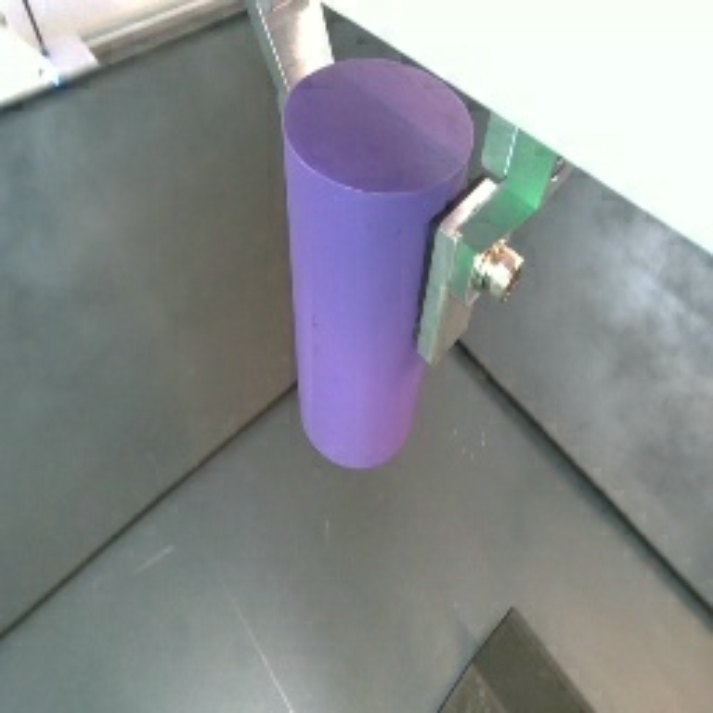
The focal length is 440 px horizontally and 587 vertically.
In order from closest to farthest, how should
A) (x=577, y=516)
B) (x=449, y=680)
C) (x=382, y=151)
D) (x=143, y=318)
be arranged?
(x=382, y=151) < (x=449, y=680) < (x=143, y=318) < (x=577, y=516)

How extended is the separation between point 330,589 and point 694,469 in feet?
0.881

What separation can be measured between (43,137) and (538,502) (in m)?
0.396

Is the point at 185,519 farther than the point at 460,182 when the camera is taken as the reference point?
Yes

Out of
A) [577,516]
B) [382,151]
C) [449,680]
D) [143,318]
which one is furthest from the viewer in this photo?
[577,516]

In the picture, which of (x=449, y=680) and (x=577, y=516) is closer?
(x=449, y=680)

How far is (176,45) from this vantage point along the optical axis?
1.002 feet

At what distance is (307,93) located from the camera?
5.28 inches

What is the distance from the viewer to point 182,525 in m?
0.321

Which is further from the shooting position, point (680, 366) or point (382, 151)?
point (680, 366)

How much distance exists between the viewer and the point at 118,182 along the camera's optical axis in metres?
0.291

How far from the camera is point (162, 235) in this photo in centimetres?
30.8

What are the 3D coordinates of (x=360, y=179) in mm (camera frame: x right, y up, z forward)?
(3, 37, 118)

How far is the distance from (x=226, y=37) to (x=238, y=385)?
19.7 cm

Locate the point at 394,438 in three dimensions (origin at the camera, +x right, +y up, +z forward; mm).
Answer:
(20, -26, 192)

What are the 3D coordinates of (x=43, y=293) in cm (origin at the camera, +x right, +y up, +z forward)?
(-19.4, 3.1, 27.5)

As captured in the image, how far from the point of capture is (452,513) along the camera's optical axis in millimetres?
335

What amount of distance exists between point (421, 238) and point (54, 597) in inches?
12.38

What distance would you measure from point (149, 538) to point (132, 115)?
0.732 ft

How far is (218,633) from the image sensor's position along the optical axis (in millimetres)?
290

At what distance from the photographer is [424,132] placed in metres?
0.129

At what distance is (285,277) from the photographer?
0.360m

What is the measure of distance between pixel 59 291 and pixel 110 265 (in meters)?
0.032
